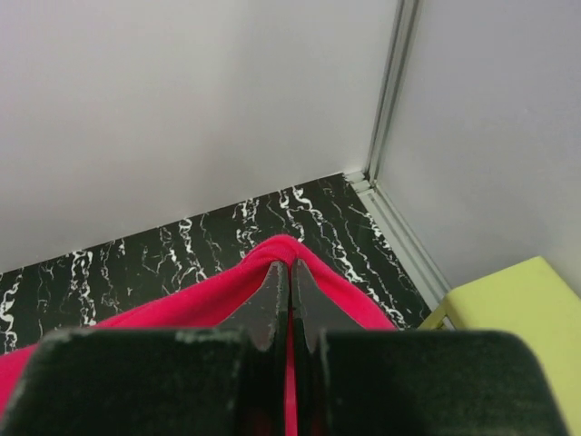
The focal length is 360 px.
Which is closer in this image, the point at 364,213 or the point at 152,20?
the point at 152,20

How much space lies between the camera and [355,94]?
67.4 centimetres

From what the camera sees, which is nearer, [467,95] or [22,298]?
[467,95]

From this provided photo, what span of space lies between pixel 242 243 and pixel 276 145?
20.8 cm

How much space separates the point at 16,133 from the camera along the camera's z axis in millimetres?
500

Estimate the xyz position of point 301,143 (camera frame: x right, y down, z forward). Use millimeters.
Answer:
(16, -158, 723)

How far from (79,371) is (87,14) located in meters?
0.52

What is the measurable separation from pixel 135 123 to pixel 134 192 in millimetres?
153

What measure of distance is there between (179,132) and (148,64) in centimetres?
12.5

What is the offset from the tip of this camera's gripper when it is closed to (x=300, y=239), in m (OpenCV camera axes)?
(0.014, 0.016, 0.578)

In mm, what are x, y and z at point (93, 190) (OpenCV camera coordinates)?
(-354, -56, 625)

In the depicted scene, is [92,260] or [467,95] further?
[92,260]

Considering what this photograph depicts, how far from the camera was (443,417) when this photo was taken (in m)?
0.03

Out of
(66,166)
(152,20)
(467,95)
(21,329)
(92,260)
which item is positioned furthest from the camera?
(92,260)

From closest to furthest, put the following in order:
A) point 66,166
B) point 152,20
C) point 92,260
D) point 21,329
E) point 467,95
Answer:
point 152,20
point 467,95
point 66,166
point 21,329
point 92,260

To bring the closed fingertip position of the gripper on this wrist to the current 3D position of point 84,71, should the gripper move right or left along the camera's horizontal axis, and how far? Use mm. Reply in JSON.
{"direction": "left", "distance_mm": 278}

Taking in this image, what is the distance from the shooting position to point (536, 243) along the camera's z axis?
47.5 centimetres

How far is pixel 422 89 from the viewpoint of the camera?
59.9 centimetres

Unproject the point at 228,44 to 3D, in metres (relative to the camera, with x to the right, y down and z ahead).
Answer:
(-0.096, -0.257, 0.514)

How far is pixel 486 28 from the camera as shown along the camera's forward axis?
45.0cm

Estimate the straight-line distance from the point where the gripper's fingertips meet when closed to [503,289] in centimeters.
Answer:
40.1

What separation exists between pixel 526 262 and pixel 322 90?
42.4 cm

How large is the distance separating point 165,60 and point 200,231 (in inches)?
13.81

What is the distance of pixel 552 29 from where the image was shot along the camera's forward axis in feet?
1.24

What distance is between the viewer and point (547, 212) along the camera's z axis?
44.7 centimetres

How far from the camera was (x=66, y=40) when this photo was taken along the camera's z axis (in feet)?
1.43

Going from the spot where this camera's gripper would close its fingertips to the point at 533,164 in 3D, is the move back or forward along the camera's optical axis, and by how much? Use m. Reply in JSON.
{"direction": "forward", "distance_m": 0.297}
